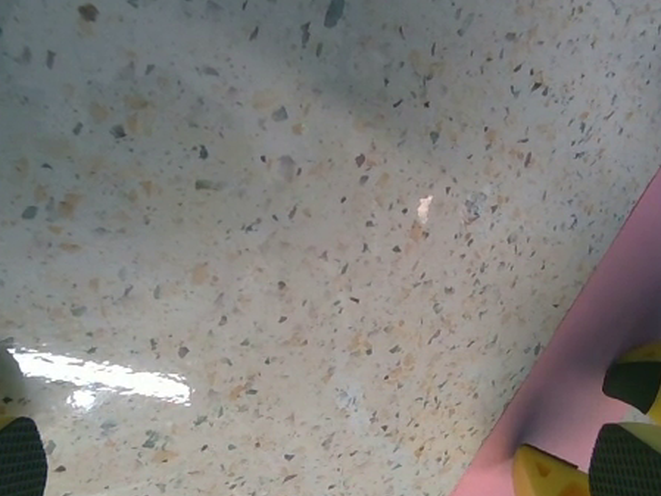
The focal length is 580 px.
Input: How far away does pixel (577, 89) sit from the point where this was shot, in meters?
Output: I'd estimate 0.146 m.
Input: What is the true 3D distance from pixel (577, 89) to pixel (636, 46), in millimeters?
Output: Around 24 mm, point to point.
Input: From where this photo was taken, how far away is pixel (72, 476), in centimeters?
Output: It's 10.8 cm away.
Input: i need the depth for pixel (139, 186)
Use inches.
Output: It's about 3.6 in away.
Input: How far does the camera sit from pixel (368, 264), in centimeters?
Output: Around 12.9 cm.
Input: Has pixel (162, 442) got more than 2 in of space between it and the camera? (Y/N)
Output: Y
